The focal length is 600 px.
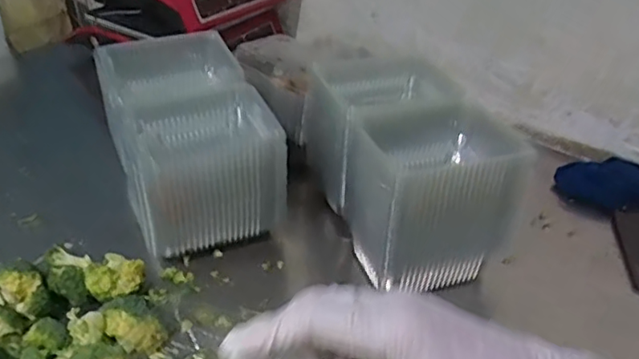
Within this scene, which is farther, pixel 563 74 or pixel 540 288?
pixel 563 74

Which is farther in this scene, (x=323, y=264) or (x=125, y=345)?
(x=323, y=264)

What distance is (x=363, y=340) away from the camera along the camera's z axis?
0.274 meters

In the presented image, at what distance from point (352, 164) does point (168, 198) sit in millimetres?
228

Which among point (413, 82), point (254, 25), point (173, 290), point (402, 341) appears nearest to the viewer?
point (402, 341)

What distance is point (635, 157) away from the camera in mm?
938

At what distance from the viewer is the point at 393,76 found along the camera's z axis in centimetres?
85.3

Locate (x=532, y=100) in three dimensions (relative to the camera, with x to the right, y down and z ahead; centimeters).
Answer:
(36.1, -13.4, 100.4)

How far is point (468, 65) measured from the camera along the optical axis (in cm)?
104.8

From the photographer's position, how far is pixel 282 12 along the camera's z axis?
4.241 ft

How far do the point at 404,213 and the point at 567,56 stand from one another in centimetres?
45.9

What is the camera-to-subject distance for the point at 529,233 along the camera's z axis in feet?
2.660

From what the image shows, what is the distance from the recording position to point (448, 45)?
1.056 metres

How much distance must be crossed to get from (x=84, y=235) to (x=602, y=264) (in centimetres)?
68.0

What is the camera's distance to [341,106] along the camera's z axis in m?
0.724

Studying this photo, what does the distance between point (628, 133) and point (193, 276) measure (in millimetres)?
691

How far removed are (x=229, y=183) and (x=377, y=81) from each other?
0.847ft

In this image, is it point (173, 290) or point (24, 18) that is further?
point (24, 18)

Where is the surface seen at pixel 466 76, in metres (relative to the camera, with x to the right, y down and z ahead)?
(0.261, -0.183, 1.058)

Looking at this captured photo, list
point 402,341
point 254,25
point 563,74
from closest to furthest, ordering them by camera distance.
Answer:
point 402,341 < point 563,74 < point 254,25

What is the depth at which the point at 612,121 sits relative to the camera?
0.928 meters

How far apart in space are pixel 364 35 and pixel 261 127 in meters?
0.490

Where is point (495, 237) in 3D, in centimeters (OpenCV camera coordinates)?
(20.4, 6.7, 68.4)
